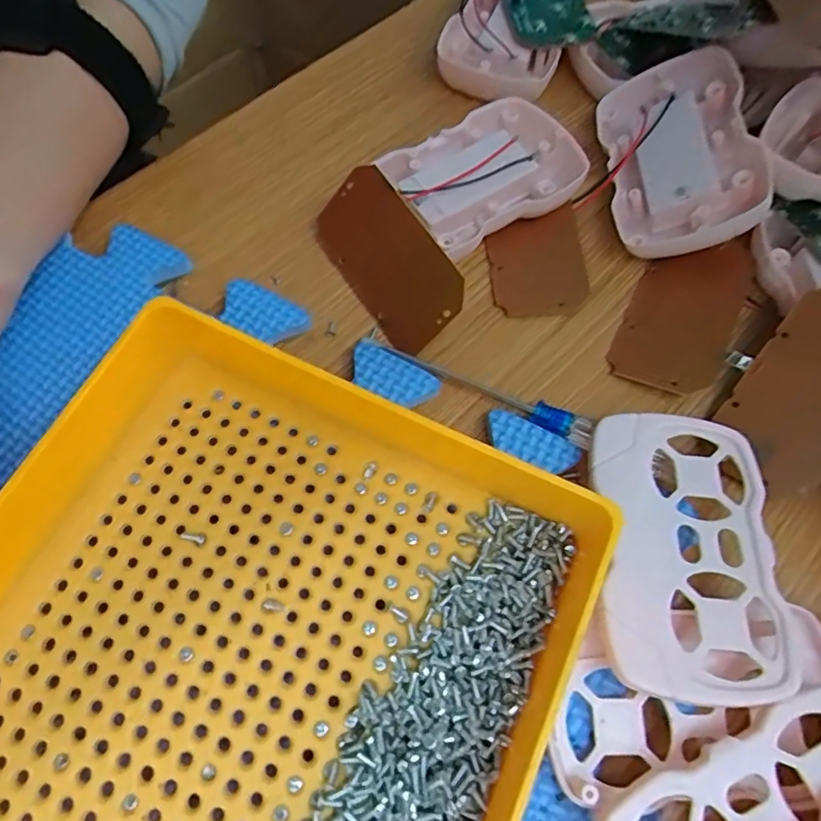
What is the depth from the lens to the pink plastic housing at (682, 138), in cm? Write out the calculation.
Edge pixels: (655, 66), (713, 246)
Real span across the view ≈ 7.8 cm
Span in the image = √((713 − 655)² + (246 − 66)²) = 189 px
Focal length ≈ 590 px
Distance from the camera = focal length × real span / span in the image = 590 × 7.8 / 189 = 24.3 cm
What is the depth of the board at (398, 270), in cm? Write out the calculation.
Edge pixels: (337, 190), (442, 330)
Real span across the view ≈ 6.7 cm
Span in the image = √((442 − 337)² + (330 − 190)²) = 175 px
Distance from the camera = focal length × real span / span in the image = 590 × 6.7 / 175 = 22.6 cm
